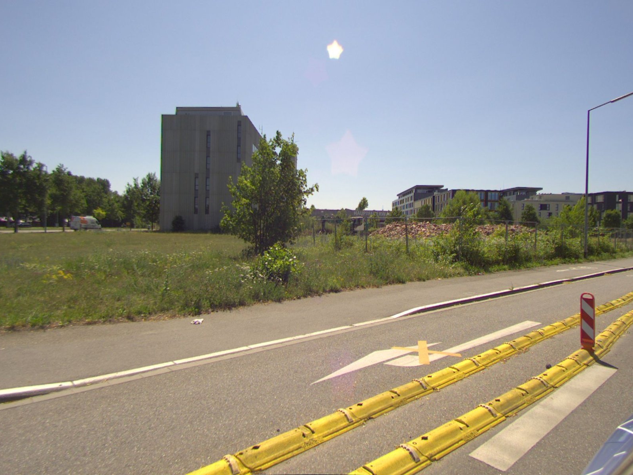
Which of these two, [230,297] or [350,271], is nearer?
[230,297]

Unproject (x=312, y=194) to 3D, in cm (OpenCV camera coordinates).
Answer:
(-18, -179, 1694)

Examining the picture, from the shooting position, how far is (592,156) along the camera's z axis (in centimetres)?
2209

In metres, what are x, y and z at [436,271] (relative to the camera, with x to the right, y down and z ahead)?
(3.84, 1.04, 12.55)

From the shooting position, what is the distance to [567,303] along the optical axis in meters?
8.75

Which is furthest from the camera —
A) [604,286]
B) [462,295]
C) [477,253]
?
[477,253]

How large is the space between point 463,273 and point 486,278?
2.71 feet

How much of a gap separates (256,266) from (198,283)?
1.40 m

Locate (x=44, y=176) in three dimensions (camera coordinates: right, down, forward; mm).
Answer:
(-36939, -7913, 53034)

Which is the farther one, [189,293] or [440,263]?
[440,263]

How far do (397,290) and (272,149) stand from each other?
9.78 metres

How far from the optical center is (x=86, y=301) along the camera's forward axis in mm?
6691

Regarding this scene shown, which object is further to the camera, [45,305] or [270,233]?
[270,233]

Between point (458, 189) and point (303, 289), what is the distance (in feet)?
231

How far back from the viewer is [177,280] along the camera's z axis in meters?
8.37

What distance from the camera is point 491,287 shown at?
10528mm

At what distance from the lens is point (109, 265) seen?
33.7 ft

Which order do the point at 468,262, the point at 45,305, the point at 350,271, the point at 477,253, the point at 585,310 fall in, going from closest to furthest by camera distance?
the point at 45,305 < the point at 585,310 < the point at 350,271 < the point at 468,262 < the point at 477,253

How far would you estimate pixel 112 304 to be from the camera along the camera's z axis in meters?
6.48

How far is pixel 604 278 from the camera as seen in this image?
14150mm

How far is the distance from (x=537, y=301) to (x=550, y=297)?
857mm

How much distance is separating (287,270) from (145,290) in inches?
120

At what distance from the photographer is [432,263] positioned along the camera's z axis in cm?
1370
